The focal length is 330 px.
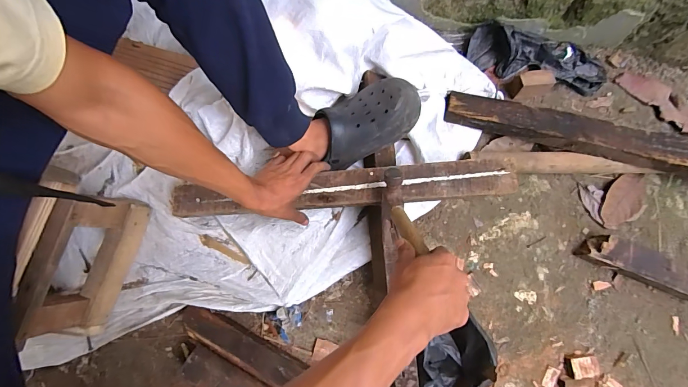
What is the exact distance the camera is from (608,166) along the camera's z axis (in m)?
0.676

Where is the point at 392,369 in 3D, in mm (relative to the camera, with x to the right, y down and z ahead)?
(41, 150, 286)

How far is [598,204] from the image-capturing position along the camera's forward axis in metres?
0.709

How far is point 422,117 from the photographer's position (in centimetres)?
66.4

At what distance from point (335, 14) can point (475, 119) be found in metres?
0.335

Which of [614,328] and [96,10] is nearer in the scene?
[96,10]

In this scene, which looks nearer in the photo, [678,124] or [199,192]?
[199,192]

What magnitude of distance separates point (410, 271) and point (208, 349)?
466mm

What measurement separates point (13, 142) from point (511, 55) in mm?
830

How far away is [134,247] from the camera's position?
0.671 meters

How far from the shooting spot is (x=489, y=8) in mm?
713

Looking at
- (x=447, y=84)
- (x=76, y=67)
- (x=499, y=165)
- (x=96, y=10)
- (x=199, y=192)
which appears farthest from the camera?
(x=447, y=84)

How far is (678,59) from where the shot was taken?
0.748 metres

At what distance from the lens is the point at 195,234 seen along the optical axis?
2.224 ft

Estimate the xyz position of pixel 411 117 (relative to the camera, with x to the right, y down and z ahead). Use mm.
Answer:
(114, -128, 562)

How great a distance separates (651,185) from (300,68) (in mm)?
769

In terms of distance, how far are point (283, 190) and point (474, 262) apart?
0.419 m

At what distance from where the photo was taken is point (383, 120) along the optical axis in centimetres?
56.1

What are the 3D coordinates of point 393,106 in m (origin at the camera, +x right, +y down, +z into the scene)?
(0.081, -0.144, 0.551)

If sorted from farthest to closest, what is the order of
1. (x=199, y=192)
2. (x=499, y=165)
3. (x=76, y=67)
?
(x=199, y=192) > (x=499, y=165) > (x=76, y=67)

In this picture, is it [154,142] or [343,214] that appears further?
[343,214]

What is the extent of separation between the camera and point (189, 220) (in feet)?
2.235

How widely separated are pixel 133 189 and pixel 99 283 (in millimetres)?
188
